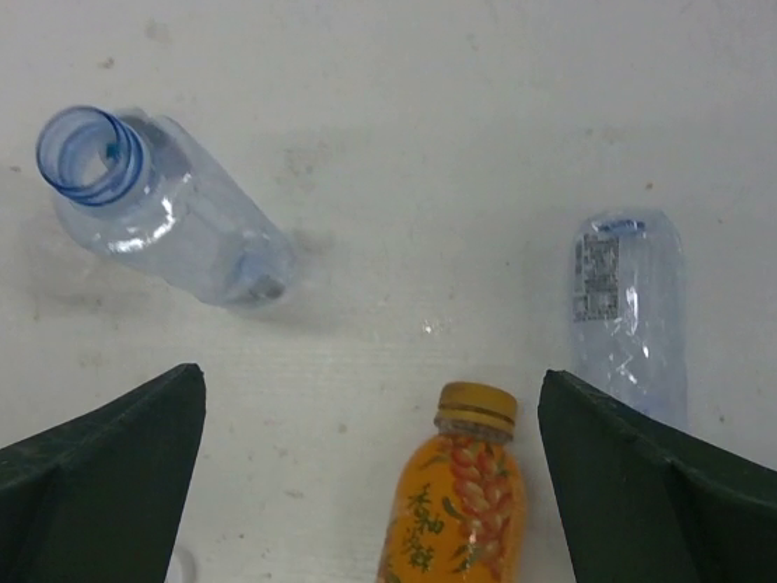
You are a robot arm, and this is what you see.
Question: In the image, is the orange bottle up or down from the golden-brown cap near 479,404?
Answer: Down

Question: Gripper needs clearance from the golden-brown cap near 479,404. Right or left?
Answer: Left

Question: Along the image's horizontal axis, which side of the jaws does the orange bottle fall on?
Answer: Right

